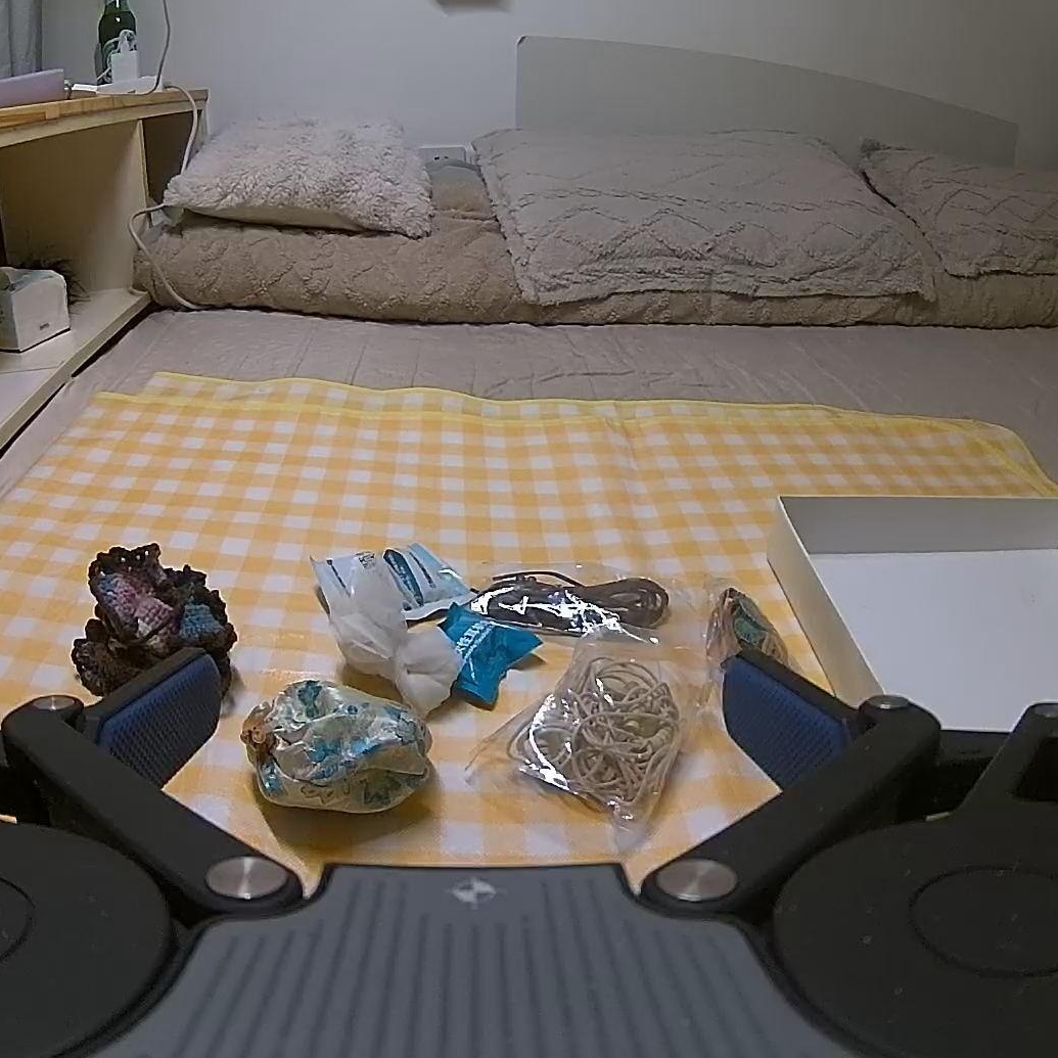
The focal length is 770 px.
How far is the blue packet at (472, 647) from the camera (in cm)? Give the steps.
Actual size ≈ 4.9 cm
Edges: (439, 625), (506, 670)
Size in the image = sqrt((506 - 439)^2 + (670 - 625)^2) = 81 px
Depth = focal length * actual size / size in the image = 770 * 4.9 / 81 = 46.6 cm
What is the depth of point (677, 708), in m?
0.40
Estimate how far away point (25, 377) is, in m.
0.70
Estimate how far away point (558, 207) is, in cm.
104.5
